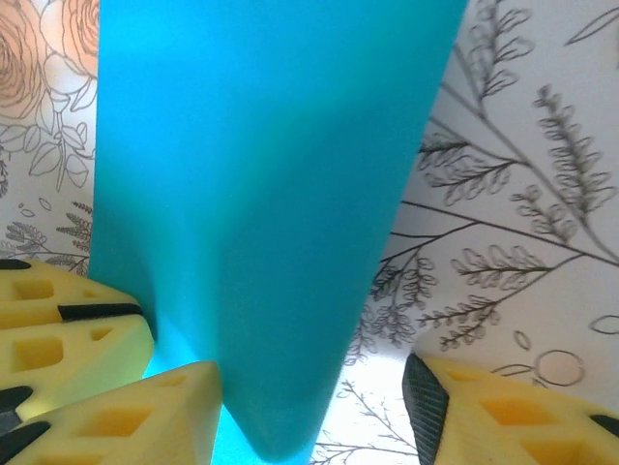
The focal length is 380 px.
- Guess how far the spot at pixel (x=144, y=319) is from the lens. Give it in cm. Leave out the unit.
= 11.3
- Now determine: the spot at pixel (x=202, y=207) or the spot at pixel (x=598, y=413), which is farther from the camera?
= spot at pixel (x=202, y=207)
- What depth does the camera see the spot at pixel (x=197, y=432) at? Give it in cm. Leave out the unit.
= 7.5
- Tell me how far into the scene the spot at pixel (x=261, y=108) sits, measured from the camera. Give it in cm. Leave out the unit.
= 8.7
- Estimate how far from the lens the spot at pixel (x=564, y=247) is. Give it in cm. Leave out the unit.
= 7.5
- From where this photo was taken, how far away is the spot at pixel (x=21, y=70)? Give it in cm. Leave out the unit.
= 11.1
